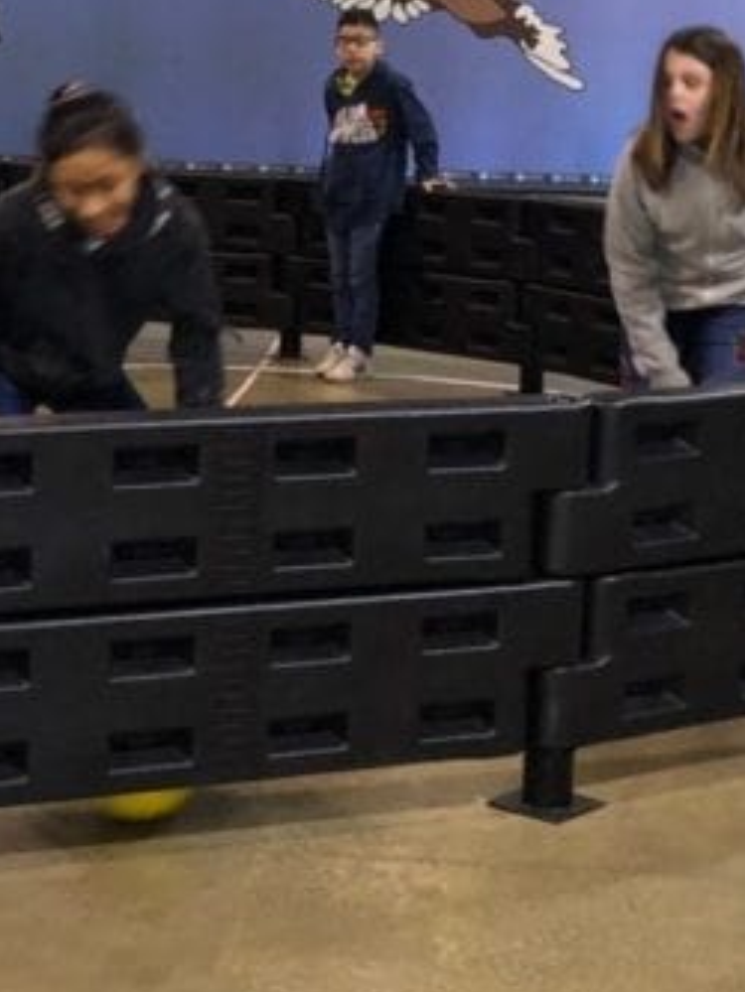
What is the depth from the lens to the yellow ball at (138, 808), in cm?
449.6
